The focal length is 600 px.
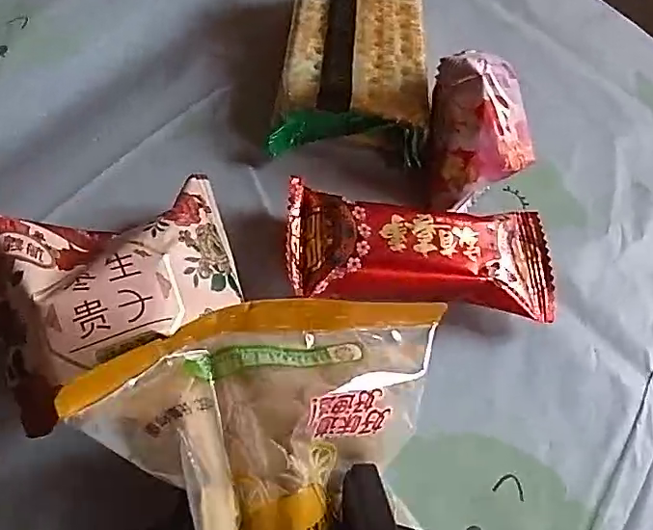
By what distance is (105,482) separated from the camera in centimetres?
12.3

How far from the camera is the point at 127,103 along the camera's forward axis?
18.4cm

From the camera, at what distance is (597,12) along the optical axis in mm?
287

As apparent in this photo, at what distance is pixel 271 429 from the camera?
0.101 metres

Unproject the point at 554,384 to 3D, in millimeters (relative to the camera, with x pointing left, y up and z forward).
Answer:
(-67, -33, 163)

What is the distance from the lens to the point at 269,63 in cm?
20.5

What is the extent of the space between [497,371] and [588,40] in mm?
198

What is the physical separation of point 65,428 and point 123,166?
8.1 cm

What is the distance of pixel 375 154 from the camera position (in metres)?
0.190

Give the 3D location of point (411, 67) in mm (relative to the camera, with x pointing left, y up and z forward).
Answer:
(-29, 66, 189)

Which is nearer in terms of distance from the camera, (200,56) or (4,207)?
(4,207)

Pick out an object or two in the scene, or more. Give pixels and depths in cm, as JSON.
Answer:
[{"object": "pink-and-red pillow packet", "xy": [111, 298], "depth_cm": 11.6}, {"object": "red foil bar wrapper", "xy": [420, 254], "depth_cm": 15.4}, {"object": "small pink wrapped sweet", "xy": [477, 129], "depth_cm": 16.9}, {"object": "green-edged cracker pack", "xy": [357, 47], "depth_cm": 19.0}]

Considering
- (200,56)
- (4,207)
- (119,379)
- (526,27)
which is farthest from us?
(526,27)

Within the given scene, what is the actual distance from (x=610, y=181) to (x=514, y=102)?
58mm

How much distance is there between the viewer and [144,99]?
186 millimetres

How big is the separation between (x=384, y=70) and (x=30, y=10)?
5.65 inches

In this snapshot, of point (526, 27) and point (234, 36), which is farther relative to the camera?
point (526, 27)

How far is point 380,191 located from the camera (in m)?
0.183
